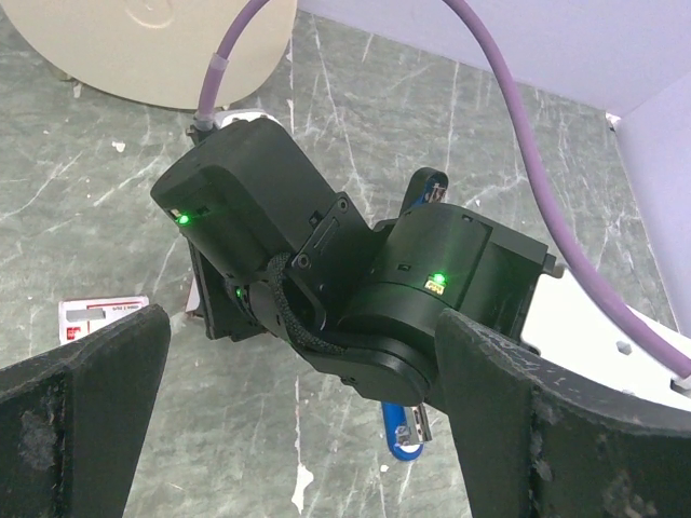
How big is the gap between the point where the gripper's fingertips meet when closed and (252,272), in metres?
0.073

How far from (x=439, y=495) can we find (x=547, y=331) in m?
0.336

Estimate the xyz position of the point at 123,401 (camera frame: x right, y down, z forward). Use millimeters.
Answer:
(-55, 36, 112)

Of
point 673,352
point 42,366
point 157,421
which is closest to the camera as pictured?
point 42,366

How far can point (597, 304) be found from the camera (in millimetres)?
189

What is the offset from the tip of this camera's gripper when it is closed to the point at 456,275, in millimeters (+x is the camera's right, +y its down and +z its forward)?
(58, -12, 39)

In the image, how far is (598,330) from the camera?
183 mm

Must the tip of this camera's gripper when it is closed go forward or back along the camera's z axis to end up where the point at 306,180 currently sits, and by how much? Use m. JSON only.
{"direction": "forward", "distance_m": 0.055}

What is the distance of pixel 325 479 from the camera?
40.8 cm

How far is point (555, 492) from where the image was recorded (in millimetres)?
77

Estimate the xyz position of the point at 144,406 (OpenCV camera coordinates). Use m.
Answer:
(-0.056, 0.041, 0.125)

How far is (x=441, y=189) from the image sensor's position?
1.368ft

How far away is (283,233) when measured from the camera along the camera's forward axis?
0.640 feet

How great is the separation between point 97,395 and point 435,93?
0.669 meters

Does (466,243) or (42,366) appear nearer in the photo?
(42,366)

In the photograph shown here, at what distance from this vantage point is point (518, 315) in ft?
0.607

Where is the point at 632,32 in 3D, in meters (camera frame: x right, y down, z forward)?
(0.429, -0.339, 0.719)

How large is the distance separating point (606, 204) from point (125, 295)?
0.714 m

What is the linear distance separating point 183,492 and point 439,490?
0.242m

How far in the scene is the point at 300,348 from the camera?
0.214 meters

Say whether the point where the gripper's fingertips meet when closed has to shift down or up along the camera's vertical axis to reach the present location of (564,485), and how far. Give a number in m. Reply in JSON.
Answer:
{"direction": "down", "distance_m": 0.017}

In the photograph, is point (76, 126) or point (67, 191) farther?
point (76, 126)

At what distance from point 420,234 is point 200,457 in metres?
0.284

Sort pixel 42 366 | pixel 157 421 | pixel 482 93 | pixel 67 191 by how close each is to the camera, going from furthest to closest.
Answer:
pixel 482 93 → pixel 67 191 → pixel 157 421 → pixel 42 366

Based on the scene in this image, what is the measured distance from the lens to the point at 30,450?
2.96 inches

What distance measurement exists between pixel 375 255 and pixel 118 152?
0.331m

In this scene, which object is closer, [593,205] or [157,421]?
[157,421]
